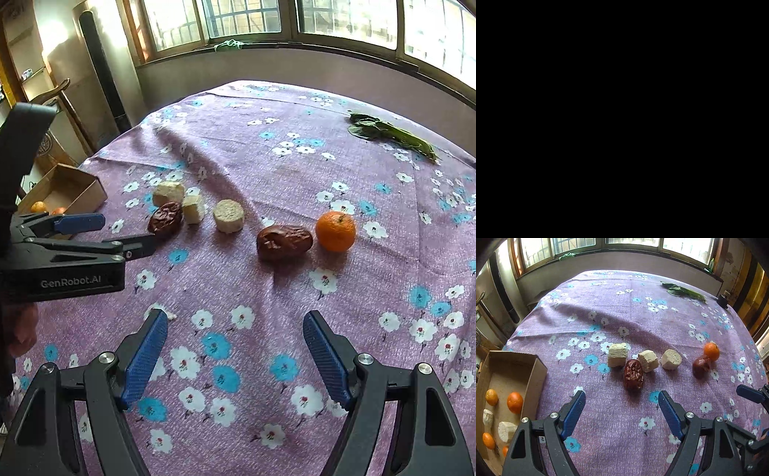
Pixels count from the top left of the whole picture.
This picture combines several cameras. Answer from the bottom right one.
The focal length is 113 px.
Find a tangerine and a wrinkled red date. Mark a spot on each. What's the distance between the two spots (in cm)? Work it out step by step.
Tangerine: at (711, 351), depth ≈ 15.7 cm
Wrinkled red date: at (633, 375), depth ≈ 13.5 cm
Difference in the image plane ≈ 15.3 cm
Depth difference = 15.7 - 13.5 = 2.2 cm
Distance = √(difference in the image plane² + depth difference²) = √(15.3² + 2.2²) = 15.5 cm
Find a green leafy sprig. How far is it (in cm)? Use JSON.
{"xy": [683, 291], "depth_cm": 30.3}
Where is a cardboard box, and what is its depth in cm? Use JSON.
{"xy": [537, 366], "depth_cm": 12.3}
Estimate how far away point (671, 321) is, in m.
0.223
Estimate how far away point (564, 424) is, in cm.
6.2
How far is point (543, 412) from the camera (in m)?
0.122
